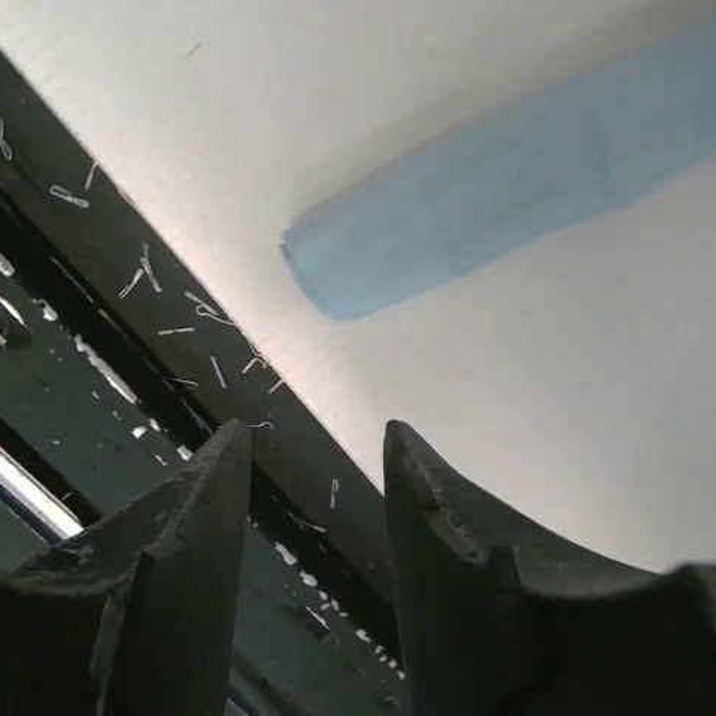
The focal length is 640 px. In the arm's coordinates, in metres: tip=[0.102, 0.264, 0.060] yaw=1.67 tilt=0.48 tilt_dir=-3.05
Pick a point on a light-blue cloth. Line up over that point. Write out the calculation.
Light-blue cloth: at (566, 155)
Going straight down, the gripper lands at: (315, 342)
Offset right in the image ≈ 0.070 m
Offset up in the image ≈ 0.056 m
Image right, in the arm's axes = (cos(yaw), sin(yaw)) = (cos(1.67), sin(1.67)) = (-0.099, 0.995)
Image up, in the arm's axes = (-sin(yaw), cos(yaw)) = (-0.995, -0.099)
Move = offset right × image right + offset up × image up = 0.070 × (-0.099, 0.995) + 0.056 × (-0.995, -0.099) = (-0.063, 0.064) m
Target = tip + move = (0.102, 0.264) + (-0.063, 0.064) = (0.039, 0.328) m
Distance to move = √((-0.063)² + 0.064²) = 0.090 m
Lined up already (within 0.02 m)? 0.090 ≥ 0.02, so no
